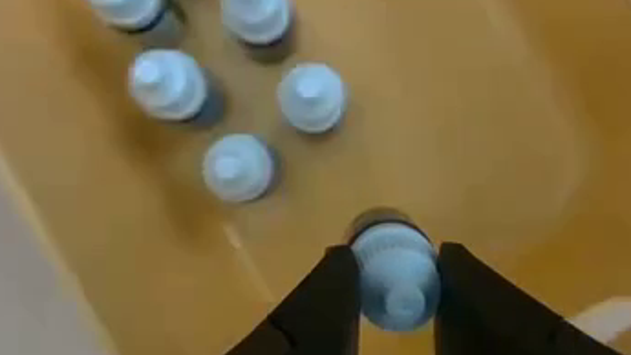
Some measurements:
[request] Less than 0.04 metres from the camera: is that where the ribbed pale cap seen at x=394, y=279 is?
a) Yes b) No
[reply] b)
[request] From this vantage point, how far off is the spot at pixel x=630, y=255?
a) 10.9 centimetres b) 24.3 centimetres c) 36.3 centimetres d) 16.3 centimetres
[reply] d)
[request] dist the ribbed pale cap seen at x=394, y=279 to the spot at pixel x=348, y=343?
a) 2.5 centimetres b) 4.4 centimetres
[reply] a)
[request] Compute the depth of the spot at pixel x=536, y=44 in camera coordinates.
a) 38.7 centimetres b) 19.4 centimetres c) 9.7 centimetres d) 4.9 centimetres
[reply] b)
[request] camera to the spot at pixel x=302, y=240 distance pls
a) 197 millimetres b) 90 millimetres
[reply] a)
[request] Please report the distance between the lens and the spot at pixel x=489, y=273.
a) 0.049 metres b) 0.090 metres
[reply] b)
